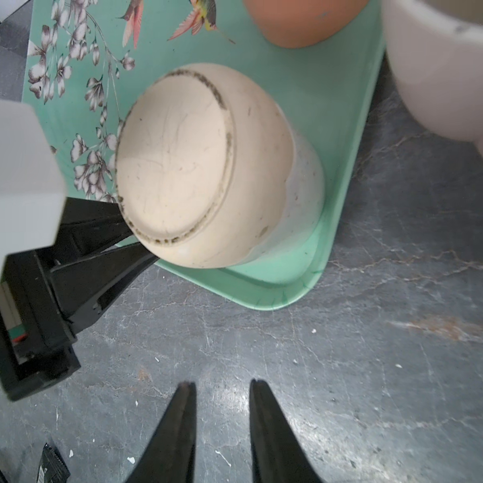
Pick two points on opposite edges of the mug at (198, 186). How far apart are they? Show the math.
Physical size ≈ 7.9 cm
Endpoints: (137, 237), (284, 116)
Apparent size = sqrt((284 - 137)^2 + (237 - 116)^2) = 190 px
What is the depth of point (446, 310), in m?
0.138
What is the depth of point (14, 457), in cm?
41.2
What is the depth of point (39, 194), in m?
0.066
